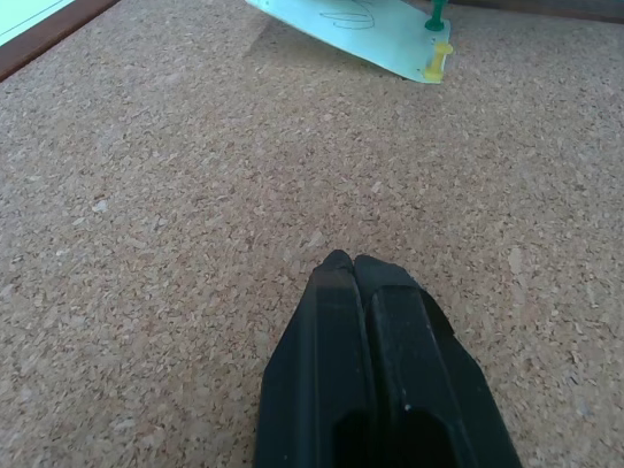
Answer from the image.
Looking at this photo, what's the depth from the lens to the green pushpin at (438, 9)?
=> Roughly 0.186 m
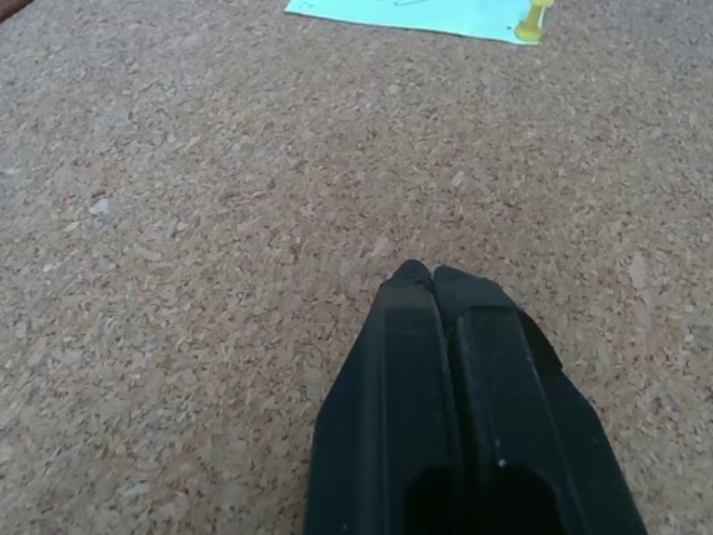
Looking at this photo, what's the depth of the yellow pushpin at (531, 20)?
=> Roughly 0.165 m
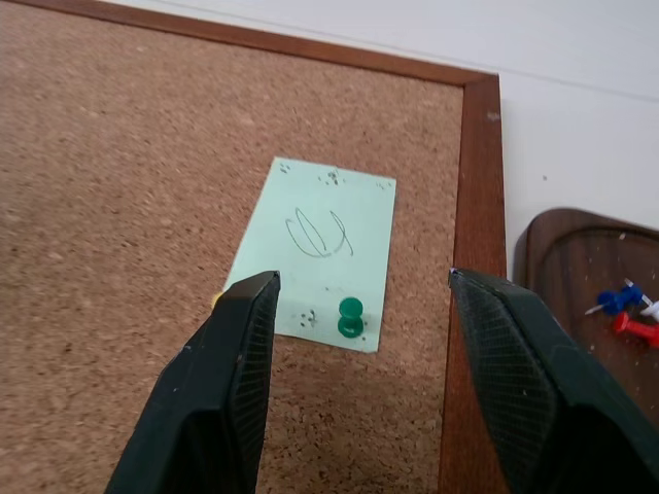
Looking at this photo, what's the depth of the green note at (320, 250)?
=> Roughly 0.141 m
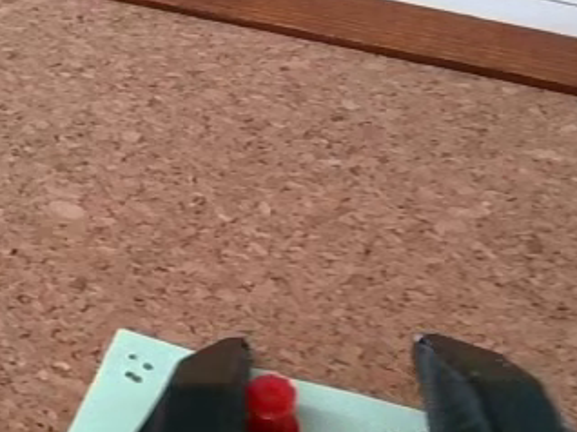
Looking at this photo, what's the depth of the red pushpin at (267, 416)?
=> Roughly 0.088 m
